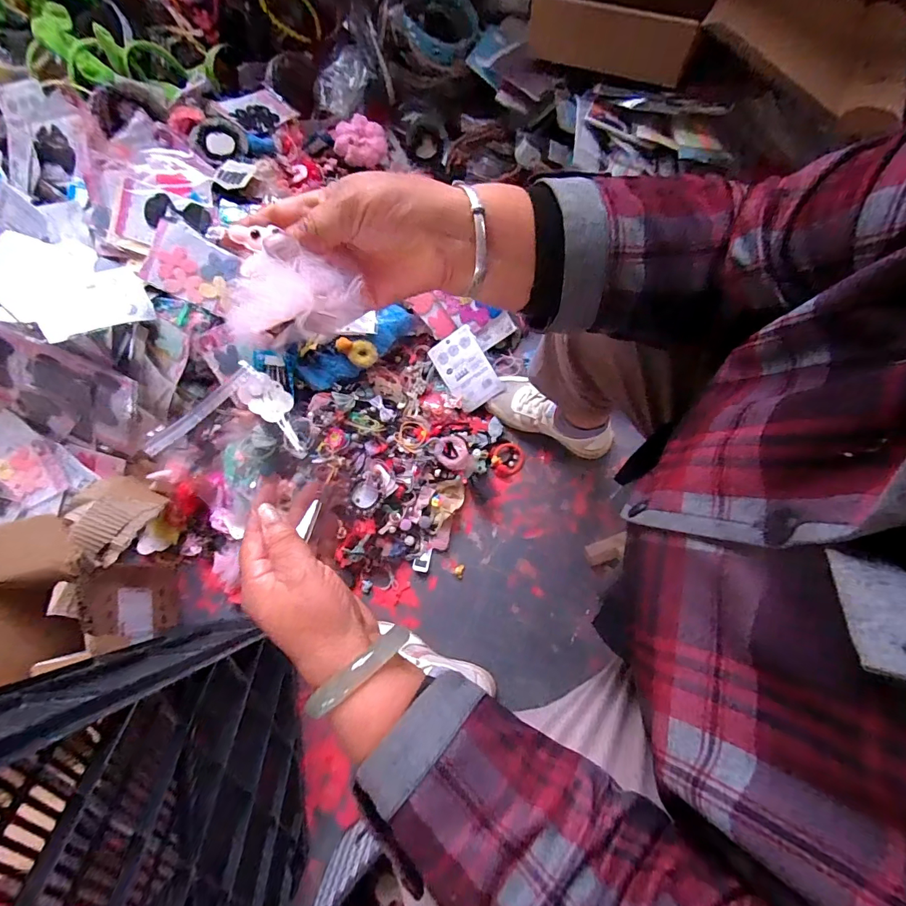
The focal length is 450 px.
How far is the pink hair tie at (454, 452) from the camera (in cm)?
77.6
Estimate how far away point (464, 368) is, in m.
0.81
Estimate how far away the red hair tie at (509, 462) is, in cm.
80.2
